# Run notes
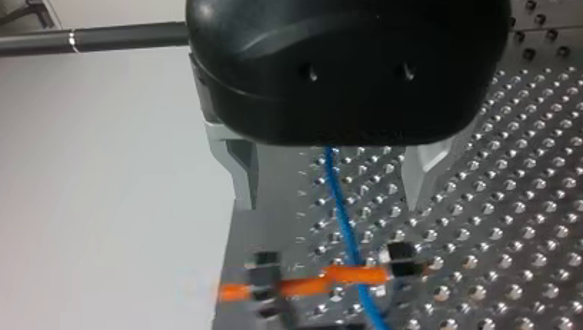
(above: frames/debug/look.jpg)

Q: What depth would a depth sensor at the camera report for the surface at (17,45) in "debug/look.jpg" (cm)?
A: 57.3 cm
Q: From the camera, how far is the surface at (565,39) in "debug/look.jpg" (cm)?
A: 41.3 cm
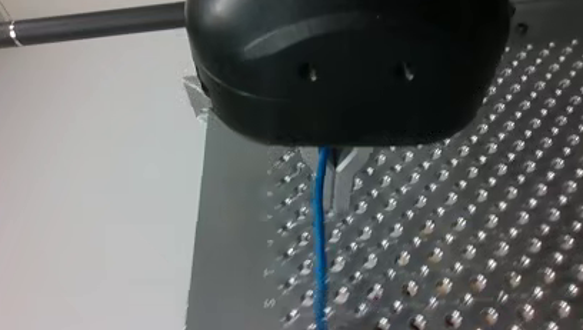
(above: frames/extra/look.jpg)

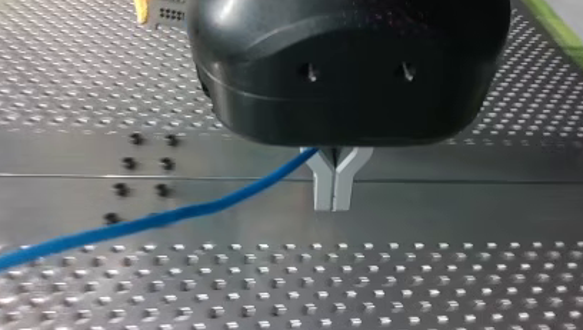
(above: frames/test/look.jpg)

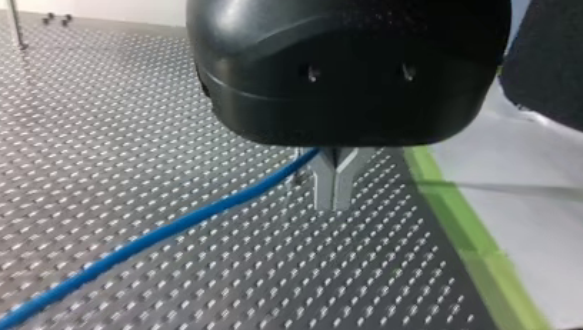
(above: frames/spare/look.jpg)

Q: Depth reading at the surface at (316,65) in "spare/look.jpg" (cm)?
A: 7.7 cm
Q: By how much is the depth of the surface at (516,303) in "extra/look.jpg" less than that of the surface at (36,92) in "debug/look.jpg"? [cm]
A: 26.0 cm
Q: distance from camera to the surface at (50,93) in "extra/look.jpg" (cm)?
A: 46.1 cm
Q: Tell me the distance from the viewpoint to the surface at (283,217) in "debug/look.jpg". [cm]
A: 29.9 cm
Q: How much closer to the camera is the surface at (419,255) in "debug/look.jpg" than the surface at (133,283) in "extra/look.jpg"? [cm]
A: 4.1 cm
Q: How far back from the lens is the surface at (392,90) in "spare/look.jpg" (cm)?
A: 8.1 cm
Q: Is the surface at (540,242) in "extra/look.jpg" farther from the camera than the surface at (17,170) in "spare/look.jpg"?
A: no
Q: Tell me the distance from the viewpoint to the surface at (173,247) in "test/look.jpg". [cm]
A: 30.8 cm
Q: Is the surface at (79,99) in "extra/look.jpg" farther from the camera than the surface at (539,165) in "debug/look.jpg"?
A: yes
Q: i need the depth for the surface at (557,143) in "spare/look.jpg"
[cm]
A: 68.2 cm
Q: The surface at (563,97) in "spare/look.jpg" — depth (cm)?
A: 76.6 cm
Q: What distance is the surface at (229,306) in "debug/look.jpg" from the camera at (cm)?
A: 25.6 cm
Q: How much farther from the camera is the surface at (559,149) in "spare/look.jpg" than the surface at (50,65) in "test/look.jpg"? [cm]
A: 20.6 cm
